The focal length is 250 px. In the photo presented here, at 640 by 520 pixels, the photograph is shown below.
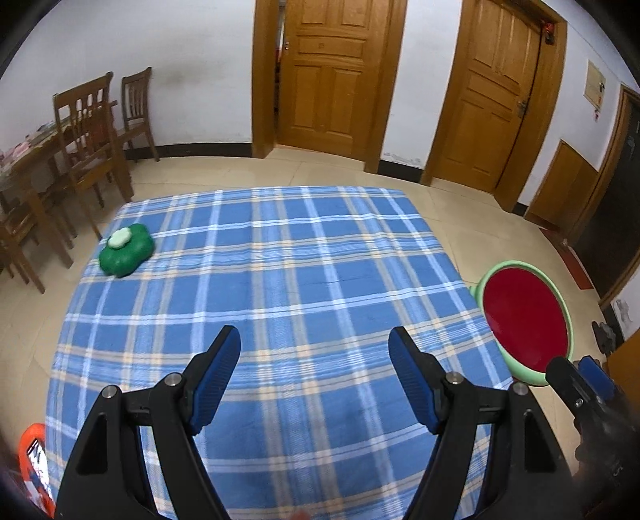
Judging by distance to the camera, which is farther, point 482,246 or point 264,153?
point 264,153

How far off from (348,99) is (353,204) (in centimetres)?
165.7

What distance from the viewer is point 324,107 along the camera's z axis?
1.680m

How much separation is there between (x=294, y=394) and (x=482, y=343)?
0.729 ft

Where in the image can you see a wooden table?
(28, 176)

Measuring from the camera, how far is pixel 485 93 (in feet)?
4.078

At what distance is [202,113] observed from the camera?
60.61 inches

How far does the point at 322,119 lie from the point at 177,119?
124.3 cm

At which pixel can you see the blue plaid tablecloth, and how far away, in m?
(280,280), 0.283 m

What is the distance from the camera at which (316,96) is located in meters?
1.621

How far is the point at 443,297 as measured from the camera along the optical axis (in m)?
0.281

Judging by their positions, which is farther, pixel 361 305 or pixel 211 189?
pixel 211 189

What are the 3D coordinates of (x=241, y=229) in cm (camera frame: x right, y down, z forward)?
(-10.8, -5.0, 34.0)

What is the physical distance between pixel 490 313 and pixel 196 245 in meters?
0.469

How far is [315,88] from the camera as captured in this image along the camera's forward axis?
157.9cm

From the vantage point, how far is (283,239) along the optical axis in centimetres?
33.1

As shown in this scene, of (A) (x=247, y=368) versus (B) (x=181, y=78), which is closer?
(A) (x=247, y=368)

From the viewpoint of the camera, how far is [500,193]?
5.793 feet

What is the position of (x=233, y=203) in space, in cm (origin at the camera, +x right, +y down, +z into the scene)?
(-14.0, -10.3, 38.5)
